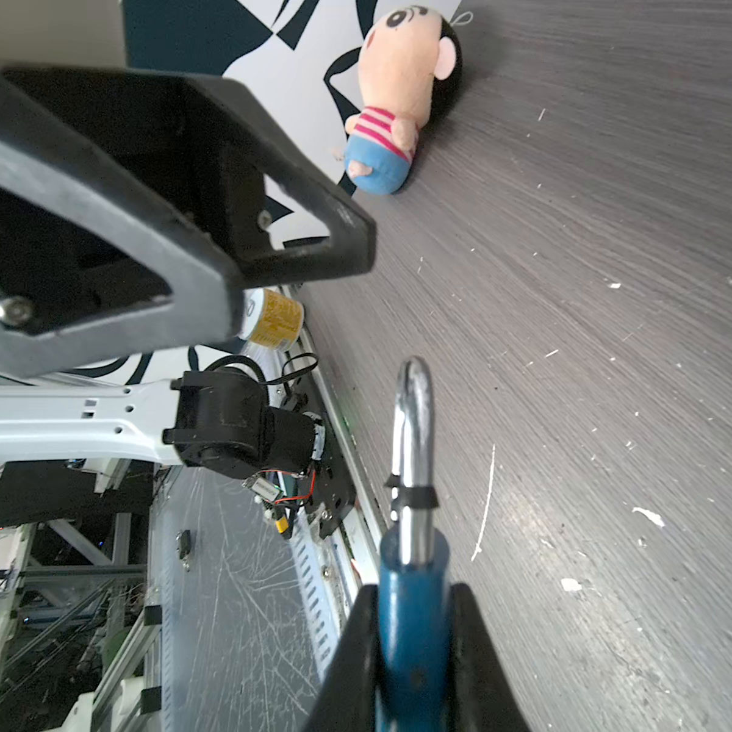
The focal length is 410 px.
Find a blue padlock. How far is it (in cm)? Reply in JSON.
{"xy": [410, 621], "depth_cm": 6.9}
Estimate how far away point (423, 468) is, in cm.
7.4
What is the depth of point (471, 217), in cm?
38.8
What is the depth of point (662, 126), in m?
0.27
